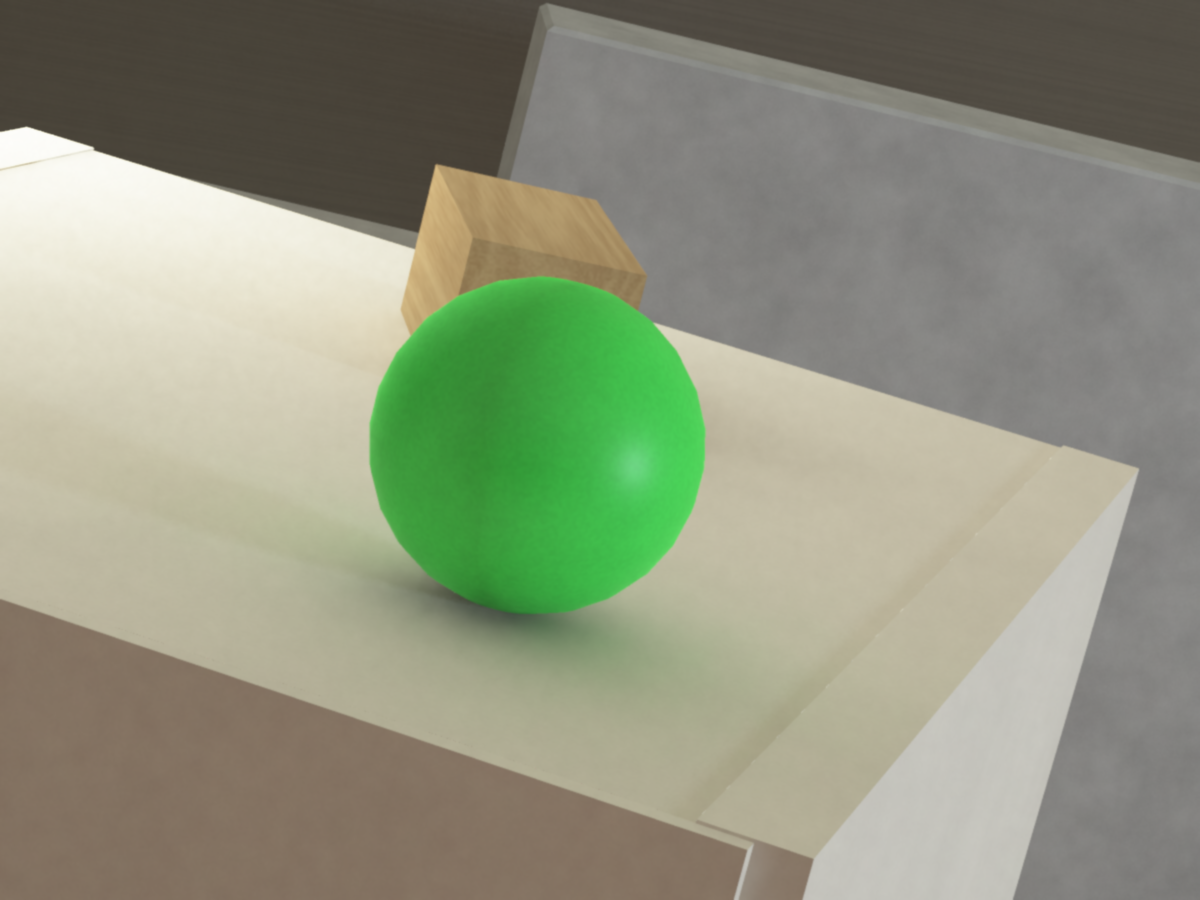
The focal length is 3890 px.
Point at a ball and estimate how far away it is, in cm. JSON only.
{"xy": [537, 445], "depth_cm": 53.4}
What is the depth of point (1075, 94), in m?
3.795
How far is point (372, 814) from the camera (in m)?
0.498
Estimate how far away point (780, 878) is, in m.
0.488
